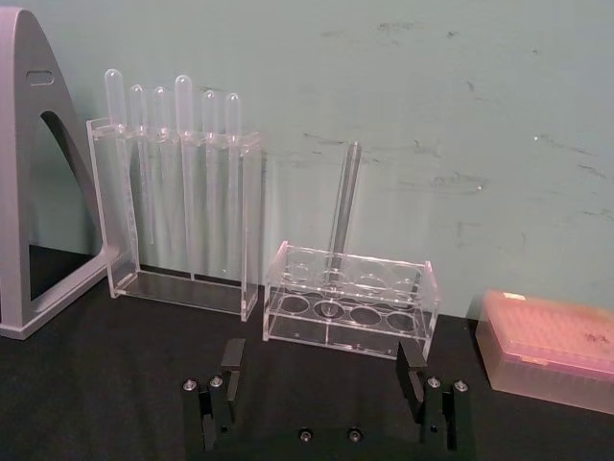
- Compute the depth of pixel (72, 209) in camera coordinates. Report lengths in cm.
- 47.2 centimeters
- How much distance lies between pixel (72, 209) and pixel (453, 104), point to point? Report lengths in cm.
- 45.5 centimeters
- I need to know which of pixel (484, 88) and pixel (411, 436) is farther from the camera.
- Pixel (484, 88)
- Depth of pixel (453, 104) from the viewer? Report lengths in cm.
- 34.1 centimeters
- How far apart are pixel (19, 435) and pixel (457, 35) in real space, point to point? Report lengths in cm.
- 45.1 centimeters
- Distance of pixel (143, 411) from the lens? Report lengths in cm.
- 28.0 centimeters
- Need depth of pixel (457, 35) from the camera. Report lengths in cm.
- 31.9 centimeters
